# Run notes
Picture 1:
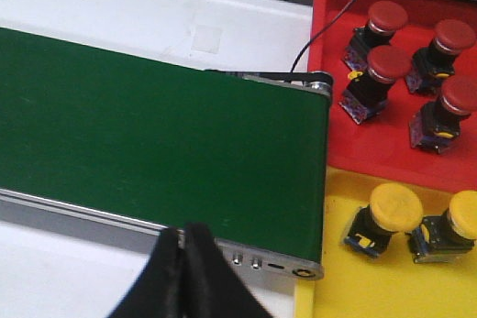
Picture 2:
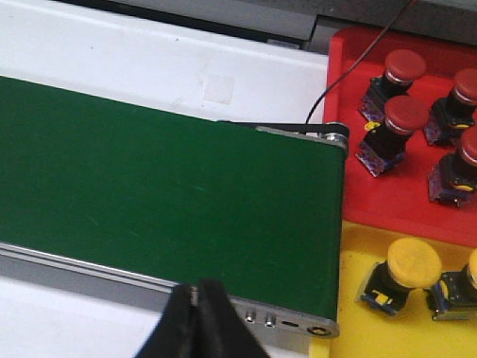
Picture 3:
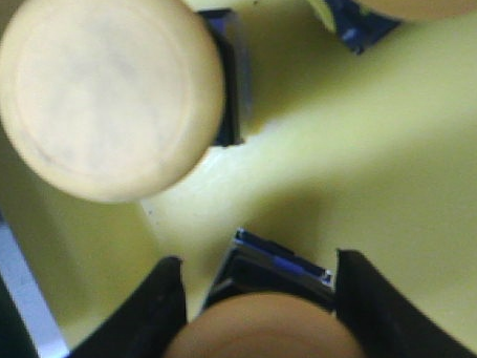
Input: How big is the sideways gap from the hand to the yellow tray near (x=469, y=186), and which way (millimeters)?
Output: right by 61 millimetres
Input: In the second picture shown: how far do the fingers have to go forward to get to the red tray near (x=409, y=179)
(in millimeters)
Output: 337 millimetres
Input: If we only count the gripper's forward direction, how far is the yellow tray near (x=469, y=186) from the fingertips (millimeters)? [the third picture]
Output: 47 millimetres
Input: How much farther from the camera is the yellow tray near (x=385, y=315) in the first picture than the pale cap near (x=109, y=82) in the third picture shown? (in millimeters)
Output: 277 millimetres
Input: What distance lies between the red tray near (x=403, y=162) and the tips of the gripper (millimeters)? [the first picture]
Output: 384 millimetres
